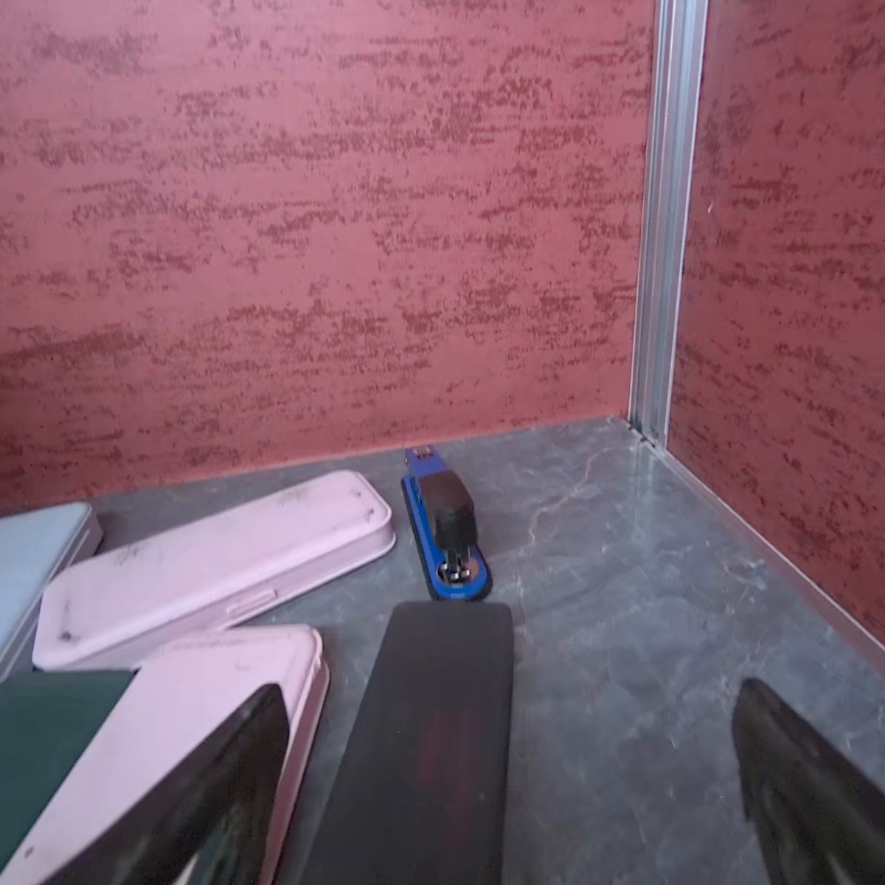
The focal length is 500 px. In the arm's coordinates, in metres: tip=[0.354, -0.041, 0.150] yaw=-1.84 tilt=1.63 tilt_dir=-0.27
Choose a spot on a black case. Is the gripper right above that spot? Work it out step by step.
Black case: at (430, 734)
Spot straight below the gripper: below the image
Gap right in the image ~ -0.041 m
Gap up in the image ~ 0.082 m
Image right, in the arm's axes = (cos(yaw), sin(yaw)) = (cos(-1.84), sin(-1.84)) = (-0.266, -0.964)
Image up, in the arm's axes = (-sin(yaw), cos(yaw)) = (0.964, -0.266)
Move = gap right * image right + gap up * image up = -0.041 * (-0.266, -0.964) + 0.082 * (0.964, -0.266) = (0.090, 0.018) m
New position = tip + move = (0.354, -0.041) + (0.090, 0.018) = (0.444, -0.023) m
Length of the move = sqrt(0.090**2 + 0.018**2) = 0.092 m
Lined up (within 0.02 m)? 0.092 >= 0.02, so no
